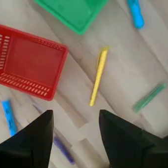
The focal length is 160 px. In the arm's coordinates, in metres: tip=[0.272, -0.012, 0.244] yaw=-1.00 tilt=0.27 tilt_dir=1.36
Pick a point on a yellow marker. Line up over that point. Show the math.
Yellow marker: pixel (99, 76)
Going straight down, the gripper lands at: (90, 80)
Gap right in the image ≈ 0.020 m
Gap up in the image ≈ 0.010 m
Image right, in the arm's axes = (cos(yaw), sin(yaw)) = (cos(-1.00), sin(-1.00)) = (0.540, -0.841)
Image up, in the arm's axes = (-sin(yaw), cos(yaw)) = (0.841, 0.540)
Move = gap right × image right + gap up × image up = 0.020 × (0.540, -0.841) + 0.010 × (0.841, 0.540) = (0.019, -0.011) m
New position = tip + move = (0.272, -0.012) + (0.019, -0.011) = (0.291, -0.023) m
Distance to move = √(0.019² + (-0.011)²) = 0.022 m
Lined up to begin with (within 0.02 m)? 0.022 ≥ 0.02, so no
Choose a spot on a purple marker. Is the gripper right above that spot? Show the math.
Purple marker: pixel (63, 149)
Going straight down, the gripper lands at: (90, 80)
Gap right in the image ≈ -0.063 m
Gap up in the image ≈ -0.171 m
Image right, in the arm's axes = (cos(yaw), sin(yaw)) = (cos(-1.00), sin(-1.00)) = (0.540, -0.841)
Image up, in the arm's axes = (-sin(yaw), cos(yaw)) = (0.841, 0.540)
Move = gap right × image right + gap up × image up = -0.063 × (0.540, -0.841) + (-0.171) × (0.841, 0.540) = (-0.178, -0.039) m
New position = tip + move = (0.272, -0.012) + (-0.178, -0.039) = (0.094, -0.051) m
Distance to move = √((-0.178)² + (-0.039)²) = 0.182 m
Lined up (within 0.02 m)? 0.182 ≥ 0.02, so no
